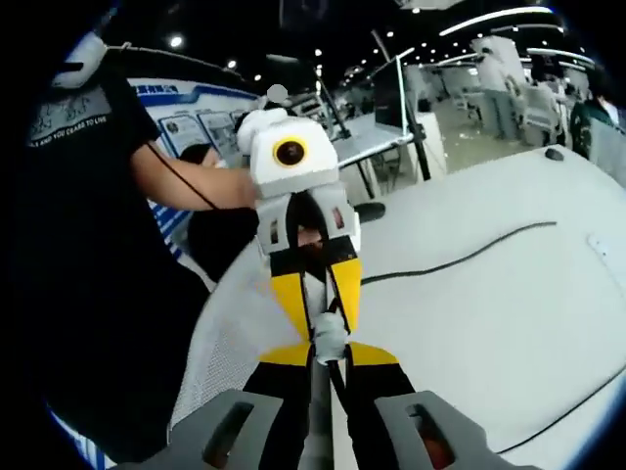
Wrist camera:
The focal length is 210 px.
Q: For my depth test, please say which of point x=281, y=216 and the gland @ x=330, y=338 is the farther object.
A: point x=281, y=216
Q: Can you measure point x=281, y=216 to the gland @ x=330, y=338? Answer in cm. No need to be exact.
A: 11 cm
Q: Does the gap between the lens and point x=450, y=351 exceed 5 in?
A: yep
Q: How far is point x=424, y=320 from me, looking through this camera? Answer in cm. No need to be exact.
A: 26 cm
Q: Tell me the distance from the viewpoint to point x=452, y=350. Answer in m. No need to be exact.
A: 0.21 m
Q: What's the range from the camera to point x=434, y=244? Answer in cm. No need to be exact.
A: 36 cm
